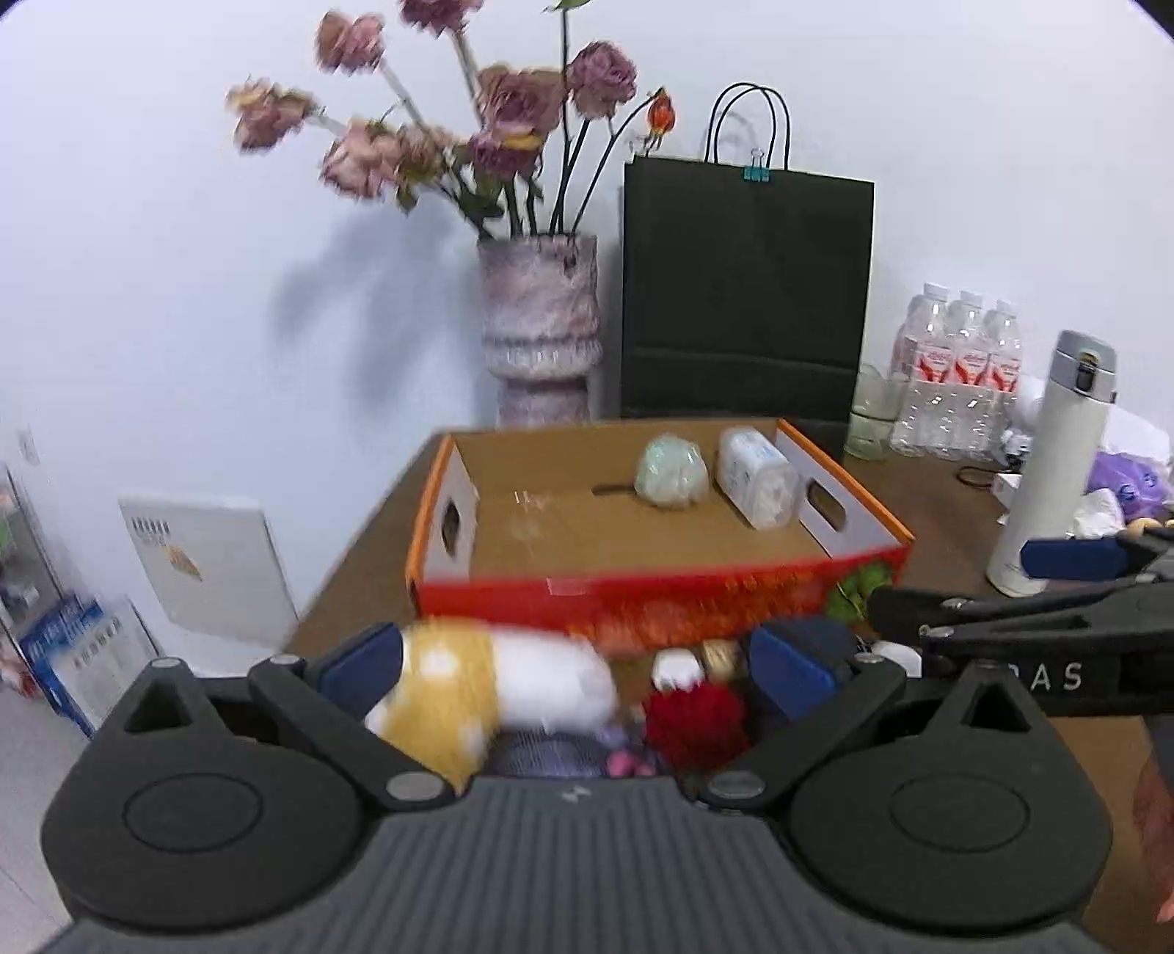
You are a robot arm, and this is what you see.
Horizontal direction for moving the yellow-and-white plush at x=484, y=690 to the white thermos at x=1048, y=470? (left/right)

right

The black paper bag at x=744, y=294 is the target. Does the red pompom at x=696, y=716 need to go farther from the camera or closer to it to reach it? Answer with one word.

farther

Left or right: which way does the yellow-and-white plush at x=484, y=690 travel to reach the red pompom at x=696, y=716 in this shot?

right

With the white thermos at x=1048, y=470 as the reference, is the yellow-and-white plush at x=484, y=690 down or up on screen?

down

Suppose the yellow-and-white plush at x=484, y=690 doesn't move. Would the white packet at x=755, y=478 have to travel farther from the camera or closer to the camera to reach it?

closer

Compared to the white thermos at x=1048, y=470, is the open cardboard box at x=660, y=544 more to the left or to the right in this photo?

left

